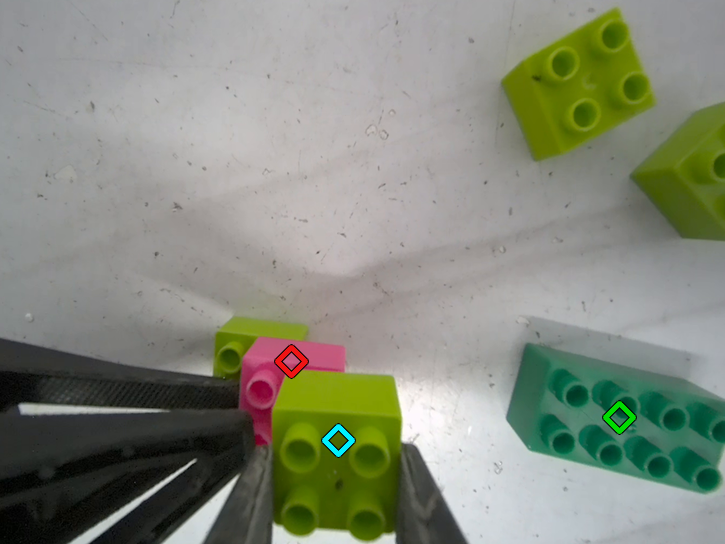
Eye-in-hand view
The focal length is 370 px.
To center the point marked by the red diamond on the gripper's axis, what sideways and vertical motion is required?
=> left by 1.6 cm, up by 1.1 cm
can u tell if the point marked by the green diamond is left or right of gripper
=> right
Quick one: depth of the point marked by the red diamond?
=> about 11.3 cm
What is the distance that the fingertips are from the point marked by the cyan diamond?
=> about 1.3 cm
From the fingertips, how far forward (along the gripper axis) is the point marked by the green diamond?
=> about 2.4 cm
